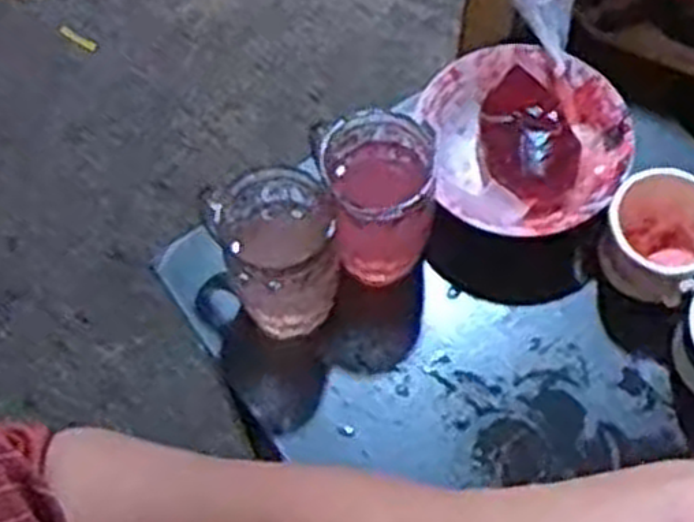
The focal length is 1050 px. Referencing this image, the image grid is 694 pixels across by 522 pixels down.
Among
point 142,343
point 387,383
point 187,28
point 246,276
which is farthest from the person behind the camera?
point 187,28

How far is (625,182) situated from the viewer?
2.386ft

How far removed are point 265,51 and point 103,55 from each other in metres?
0.309

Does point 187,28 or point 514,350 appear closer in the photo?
point 514,350

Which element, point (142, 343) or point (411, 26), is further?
point (411, 26)

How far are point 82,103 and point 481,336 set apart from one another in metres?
1.328

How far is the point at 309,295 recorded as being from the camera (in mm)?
700

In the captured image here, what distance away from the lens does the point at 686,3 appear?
0.904m

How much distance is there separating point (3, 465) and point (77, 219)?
1382mm

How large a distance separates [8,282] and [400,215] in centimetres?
116.8

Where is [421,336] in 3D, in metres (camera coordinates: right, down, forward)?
(0.054, 0.054, 0.757)

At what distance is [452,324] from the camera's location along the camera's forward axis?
2.498 ft

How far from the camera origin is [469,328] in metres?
0.761

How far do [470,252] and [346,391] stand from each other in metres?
0.138

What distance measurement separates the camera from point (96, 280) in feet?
5.493

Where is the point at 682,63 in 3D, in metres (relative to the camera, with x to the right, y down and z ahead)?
(0.293, -0.173, 0.916)

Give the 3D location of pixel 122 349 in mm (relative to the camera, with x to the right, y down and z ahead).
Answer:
(-349, 137, 1647)

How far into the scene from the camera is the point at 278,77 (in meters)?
1.823

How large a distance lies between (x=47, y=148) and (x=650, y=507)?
1.801m

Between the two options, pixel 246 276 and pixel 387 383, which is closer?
pixel 246 276

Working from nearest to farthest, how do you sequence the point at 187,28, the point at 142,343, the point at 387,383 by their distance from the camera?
the point at 387,383 < the point at 142,343 < the point at 187,28

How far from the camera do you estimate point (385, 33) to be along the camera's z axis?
185.1 centimetres

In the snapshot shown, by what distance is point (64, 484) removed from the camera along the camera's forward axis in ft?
1.317
